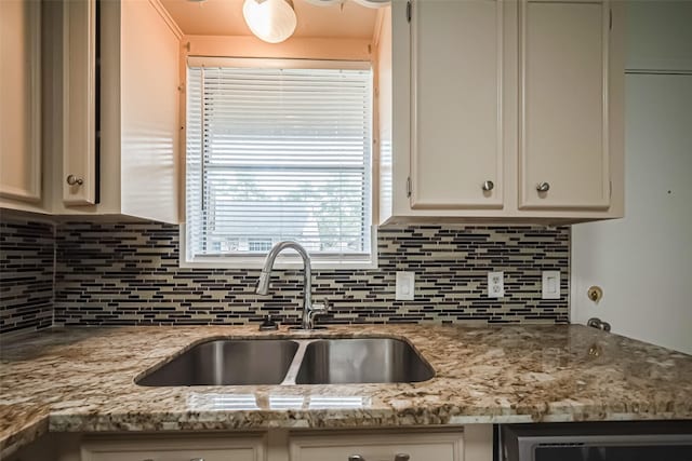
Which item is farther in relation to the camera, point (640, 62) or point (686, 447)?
point (640, 62)

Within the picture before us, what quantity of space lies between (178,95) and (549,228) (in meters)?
1.77

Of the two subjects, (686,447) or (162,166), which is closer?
(686,447)

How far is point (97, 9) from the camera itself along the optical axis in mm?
1179

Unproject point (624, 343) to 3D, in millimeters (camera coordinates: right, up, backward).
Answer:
(985, -402, -1305)

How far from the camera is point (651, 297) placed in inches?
67.2

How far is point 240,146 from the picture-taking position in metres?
1.68

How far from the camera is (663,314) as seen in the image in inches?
67.4

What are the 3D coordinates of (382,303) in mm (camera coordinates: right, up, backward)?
(162, -328, -1645)

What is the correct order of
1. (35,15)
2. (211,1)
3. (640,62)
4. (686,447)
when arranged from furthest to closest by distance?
1. (640,62)
2. (211,1)
3. (35,15)
4. (686,447)

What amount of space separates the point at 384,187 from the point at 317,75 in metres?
0.65

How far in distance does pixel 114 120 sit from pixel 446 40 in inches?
45.3

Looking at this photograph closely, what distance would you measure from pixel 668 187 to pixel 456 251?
1047 mm

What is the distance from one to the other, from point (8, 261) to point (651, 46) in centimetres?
289

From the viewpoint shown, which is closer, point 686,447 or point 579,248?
point 686,447

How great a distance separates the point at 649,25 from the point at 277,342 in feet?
7.35

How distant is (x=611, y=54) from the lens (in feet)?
4.33

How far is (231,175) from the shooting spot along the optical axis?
65.9 inches

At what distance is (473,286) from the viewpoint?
1661mm

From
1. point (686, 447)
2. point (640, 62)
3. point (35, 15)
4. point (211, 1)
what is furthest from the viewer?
point (640, 62)

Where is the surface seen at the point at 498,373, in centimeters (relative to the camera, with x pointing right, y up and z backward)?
(41, -38, -99)

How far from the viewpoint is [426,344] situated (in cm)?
129

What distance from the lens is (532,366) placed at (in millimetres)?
1045
